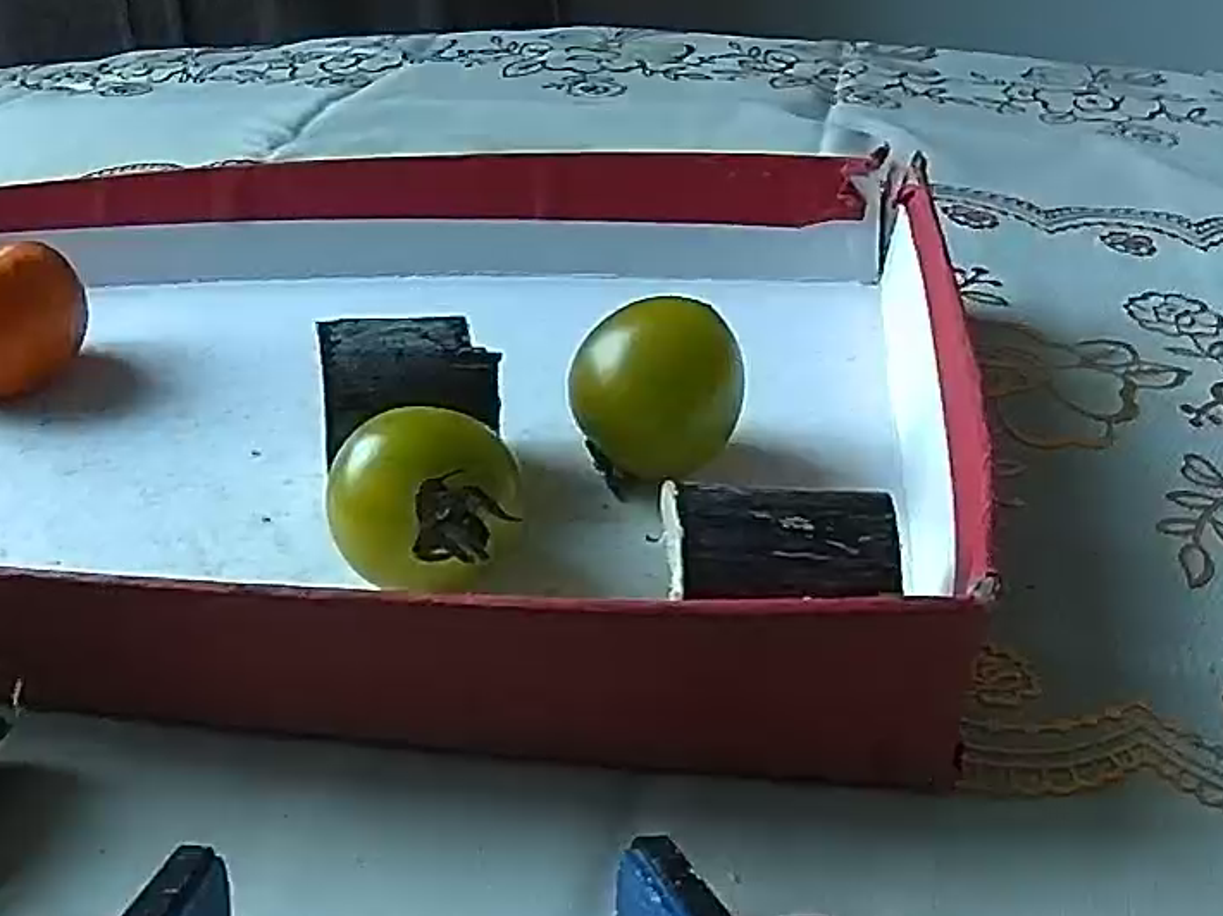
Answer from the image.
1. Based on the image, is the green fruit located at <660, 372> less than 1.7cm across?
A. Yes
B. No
B. No
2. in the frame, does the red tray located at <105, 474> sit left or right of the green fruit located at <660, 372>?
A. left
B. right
A. left
